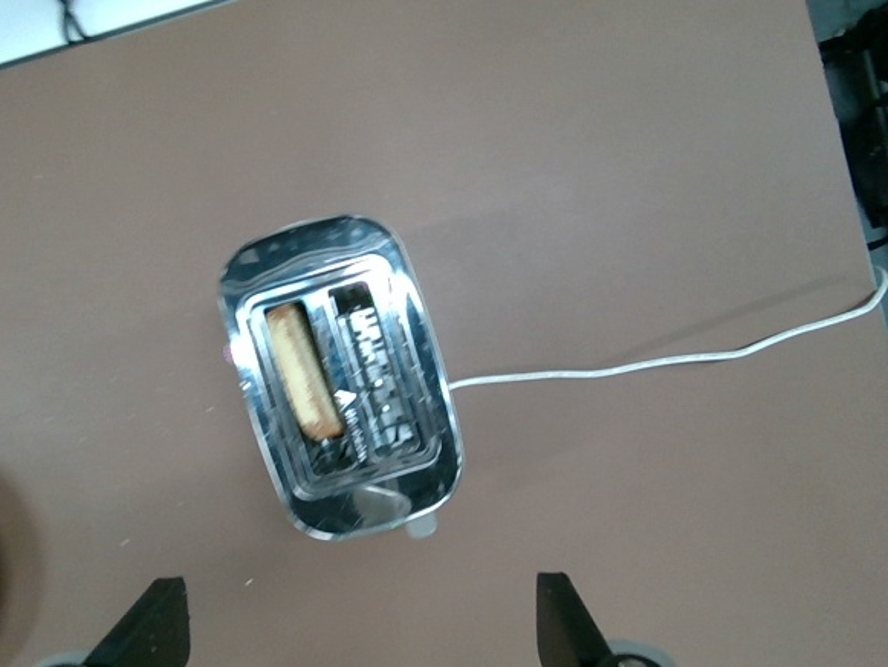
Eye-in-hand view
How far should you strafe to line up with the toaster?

Left 0.033m

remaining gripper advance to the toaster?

~0.301m

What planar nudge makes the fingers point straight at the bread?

Left 0.064m and up 0.023m

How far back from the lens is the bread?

~0.461m

